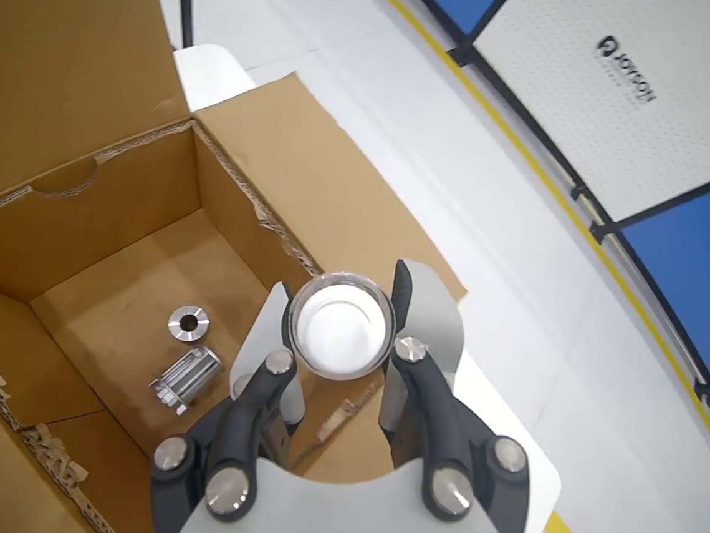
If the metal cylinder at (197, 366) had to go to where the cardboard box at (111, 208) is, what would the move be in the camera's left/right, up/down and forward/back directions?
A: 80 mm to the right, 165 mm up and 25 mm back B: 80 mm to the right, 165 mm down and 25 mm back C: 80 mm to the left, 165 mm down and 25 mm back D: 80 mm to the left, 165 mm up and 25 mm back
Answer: D
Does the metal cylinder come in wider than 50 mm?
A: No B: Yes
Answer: A
